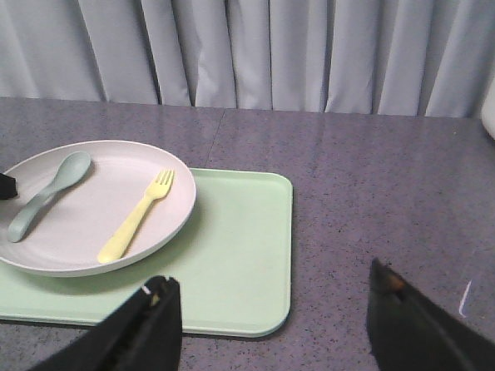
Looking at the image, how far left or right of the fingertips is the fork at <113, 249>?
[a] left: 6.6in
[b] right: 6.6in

[a] left: 6.6in

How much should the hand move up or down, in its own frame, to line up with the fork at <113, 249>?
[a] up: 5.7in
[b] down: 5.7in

[b] down: 5.7in

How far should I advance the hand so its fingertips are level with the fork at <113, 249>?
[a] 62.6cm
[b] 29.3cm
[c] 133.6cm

[b] 29.3cm

